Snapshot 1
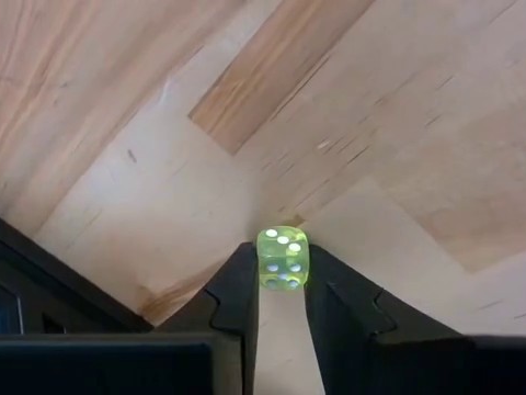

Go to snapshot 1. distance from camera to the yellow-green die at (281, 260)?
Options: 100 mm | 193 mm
100 mm
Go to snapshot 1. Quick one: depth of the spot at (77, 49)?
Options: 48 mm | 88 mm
88 mm
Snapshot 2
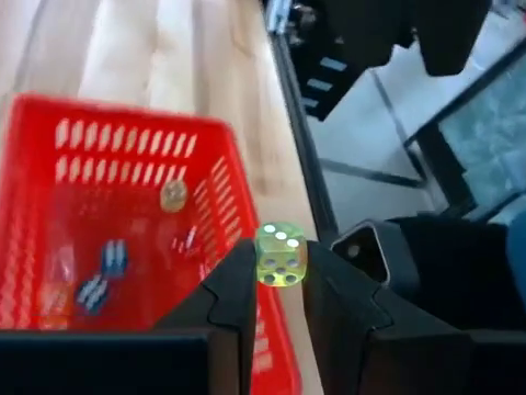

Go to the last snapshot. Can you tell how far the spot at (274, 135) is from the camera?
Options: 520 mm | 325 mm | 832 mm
325 mm
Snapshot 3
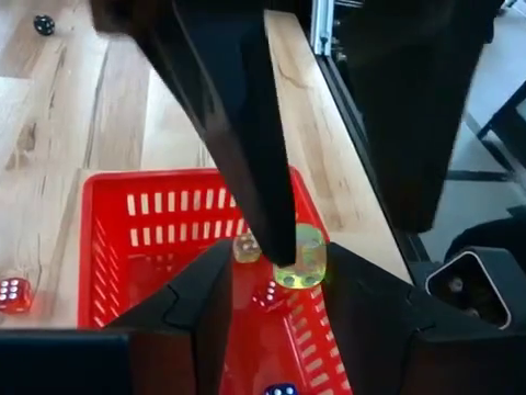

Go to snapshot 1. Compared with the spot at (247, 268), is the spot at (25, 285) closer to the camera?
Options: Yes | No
No
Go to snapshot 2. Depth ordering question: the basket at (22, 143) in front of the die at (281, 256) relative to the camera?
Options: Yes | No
No
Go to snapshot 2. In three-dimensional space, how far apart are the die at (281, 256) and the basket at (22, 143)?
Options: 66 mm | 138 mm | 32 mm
138 mm
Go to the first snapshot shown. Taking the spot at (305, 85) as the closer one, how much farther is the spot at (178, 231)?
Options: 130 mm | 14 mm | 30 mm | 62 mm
30 mm
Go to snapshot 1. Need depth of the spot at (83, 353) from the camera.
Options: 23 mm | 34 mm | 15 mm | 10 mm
34 mm
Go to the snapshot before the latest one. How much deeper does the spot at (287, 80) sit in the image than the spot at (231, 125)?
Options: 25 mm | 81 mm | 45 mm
81 mm
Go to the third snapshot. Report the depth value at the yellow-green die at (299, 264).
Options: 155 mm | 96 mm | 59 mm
96 mm
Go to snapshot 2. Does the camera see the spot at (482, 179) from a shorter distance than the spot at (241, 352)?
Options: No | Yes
No
